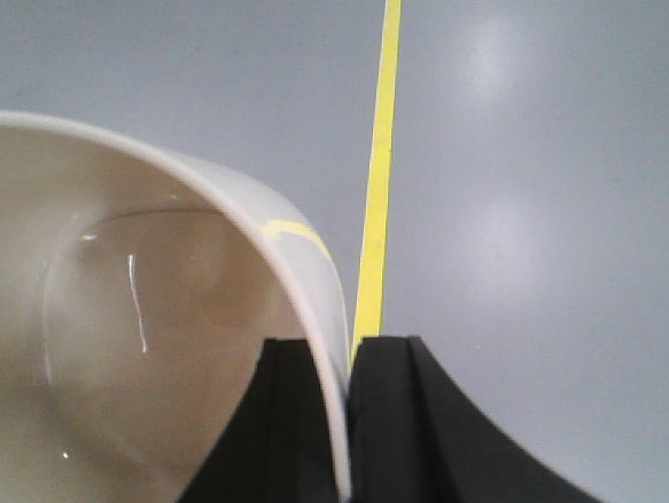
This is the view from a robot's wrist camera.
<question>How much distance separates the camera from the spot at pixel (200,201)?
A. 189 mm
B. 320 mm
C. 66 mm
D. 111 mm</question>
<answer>A</answer>
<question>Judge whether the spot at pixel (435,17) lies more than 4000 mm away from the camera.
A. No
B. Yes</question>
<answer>A</answer>
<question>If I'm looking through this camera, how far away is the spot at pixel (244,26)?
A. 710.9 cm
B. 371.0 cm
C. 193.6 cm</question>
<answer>C</answer>
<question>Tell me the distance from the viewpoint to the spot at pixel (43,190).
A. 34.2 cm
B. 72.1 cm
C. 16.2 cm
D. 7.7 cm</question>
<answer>C</answer>
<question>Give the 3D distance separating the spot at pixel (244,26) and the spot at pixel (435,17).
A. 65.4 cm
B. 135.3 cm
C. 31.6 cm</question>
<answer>A</answer>
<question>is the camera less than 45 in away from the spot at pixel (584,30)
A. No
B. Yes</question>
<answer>A</answer>
